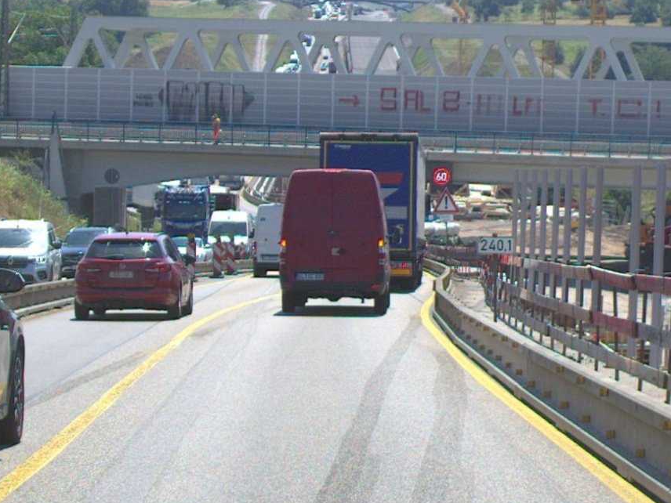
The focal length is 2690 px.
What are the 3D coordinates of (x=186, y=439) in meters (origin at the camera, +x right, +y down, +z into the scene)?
(-1.08, 1.36, 19.52)

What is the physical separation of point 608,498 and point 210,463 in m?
3.12

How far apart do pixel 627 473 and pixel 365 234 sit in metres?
31.0

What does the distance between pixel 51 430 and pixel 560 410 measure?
4.76m

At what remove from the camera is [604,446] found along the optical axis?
63.4 feet

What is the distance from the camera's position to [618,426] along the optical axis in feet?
61.9

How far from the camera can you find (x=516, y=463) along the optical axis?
1793 cm

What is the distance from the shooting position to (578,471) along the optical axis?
1741cm

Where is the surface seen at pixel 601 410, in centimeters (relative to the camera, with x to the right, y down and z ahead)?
(199, 118, 2010)

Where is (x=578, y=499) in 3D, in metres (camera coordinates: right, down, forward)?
(1.41, 1.43, 15.55)

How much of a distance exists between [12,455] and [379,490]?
3160 mm

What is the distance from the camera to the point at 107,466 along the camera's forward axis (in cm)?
1735

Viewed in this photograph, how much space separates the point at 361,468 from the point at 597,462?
65.7 inches

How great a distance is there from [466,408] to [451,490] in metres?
7.49

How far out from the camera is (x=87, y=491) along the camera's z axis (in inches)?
615

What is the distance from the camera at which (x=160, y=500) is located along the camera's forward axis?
15224 millimetres

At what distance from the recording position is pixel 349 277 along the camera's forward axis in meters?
48.1

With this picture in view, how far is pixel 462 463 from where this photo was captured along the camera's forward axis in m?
17.9
